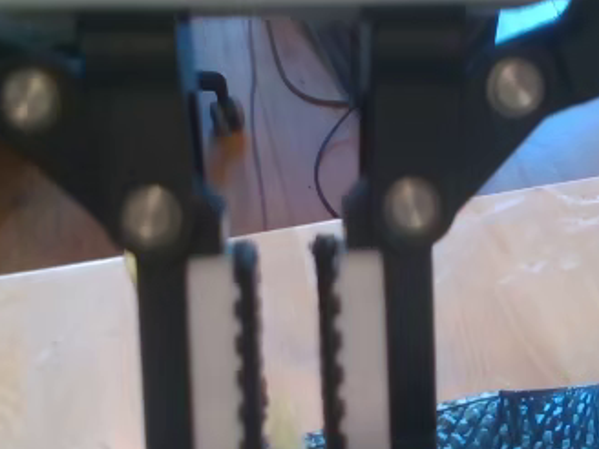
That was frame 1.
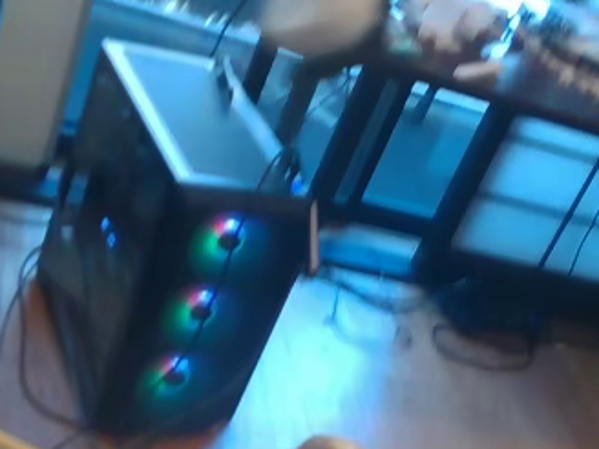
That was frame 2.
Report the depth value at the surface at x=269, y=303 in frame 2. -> 188.5 cm.
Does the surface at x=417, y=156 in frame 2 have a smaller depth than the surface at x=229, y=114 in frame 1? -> Nope.
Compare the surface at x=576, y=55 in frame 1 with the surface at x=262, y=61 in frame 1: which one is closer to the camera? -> The surface at x=576, y=55 in frame 1.
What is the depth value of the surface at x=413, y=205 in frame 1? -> 13.5 cm.
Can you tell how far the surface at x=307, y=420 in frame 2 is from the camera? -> 211.1 cm.
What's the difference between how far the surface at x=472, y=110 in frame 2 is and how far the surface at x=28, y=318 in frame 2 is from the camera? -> 65.1 cm.
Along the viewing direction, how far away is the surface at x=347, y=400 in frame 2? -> 221.6 cm.
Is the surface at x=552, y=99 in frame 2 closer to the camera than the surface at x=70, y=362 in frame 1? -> Nope.
